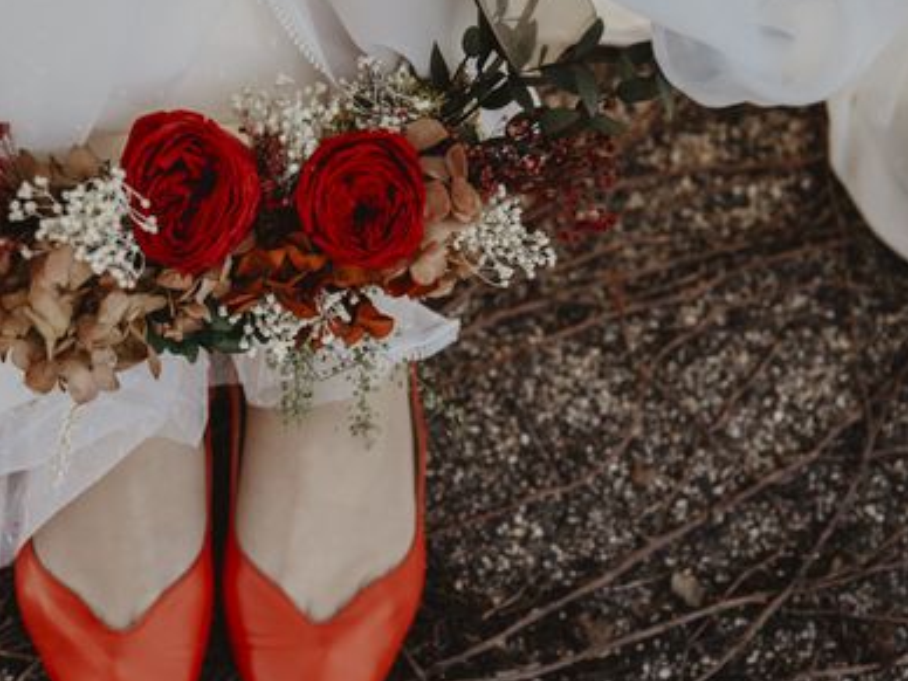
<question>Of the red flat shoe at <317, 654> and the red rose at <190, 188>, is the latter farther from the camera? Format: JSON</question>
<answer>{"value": false}</answer>
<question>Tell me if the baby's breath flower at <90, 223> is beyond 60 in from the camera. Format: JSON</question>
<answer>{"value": false}</answer>
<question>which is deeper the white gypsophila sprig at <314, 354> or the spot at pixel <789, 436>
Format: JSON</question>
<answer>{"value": "spot at pixel <789, 436>"}</answer>
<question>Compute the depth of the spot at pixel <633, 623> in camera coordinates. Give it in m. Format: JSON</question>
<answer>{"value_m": 0.943}</answer>
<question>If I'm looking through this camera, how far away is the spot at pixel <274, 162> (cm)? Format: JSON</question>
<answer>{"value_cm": 70.1}</answer>
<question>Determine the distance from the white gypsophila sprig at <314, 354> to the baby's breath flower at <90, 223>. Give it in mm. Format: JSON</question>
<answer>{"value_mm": 153}</answer>
